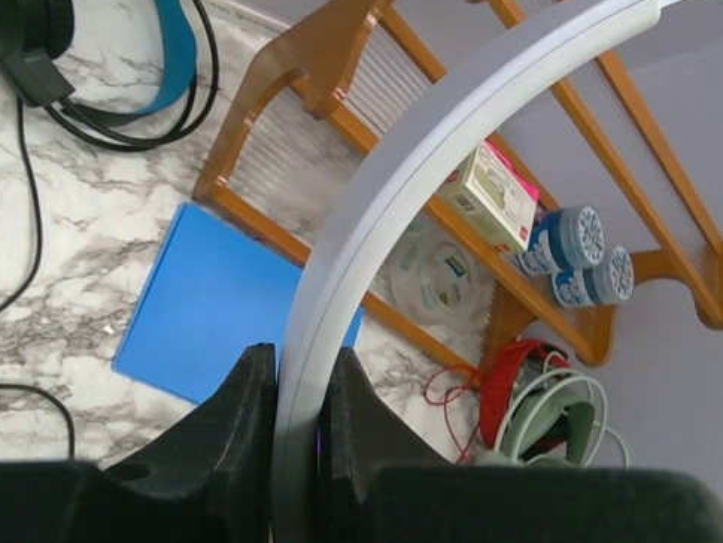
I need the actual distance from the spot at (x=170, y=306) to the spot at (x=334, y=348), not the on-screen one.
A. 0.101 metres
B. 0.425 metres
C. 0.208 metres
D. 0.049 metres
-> B
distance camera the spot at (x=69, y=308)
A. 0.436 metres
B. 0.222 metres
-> A
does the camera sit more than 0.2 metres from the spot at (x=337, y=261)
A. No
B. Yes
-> A
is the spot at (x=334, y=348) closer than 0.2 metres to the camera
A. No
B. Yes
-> B
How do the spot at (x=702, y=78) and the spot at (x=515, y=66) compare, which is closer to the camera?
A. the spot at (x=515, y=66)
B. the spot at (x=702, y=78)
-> A
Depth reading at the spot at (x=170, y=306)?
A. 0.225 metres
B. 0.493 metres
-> B
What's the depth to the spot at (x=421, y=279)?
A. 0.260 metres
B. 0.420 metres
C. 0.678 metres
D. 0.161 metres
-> C
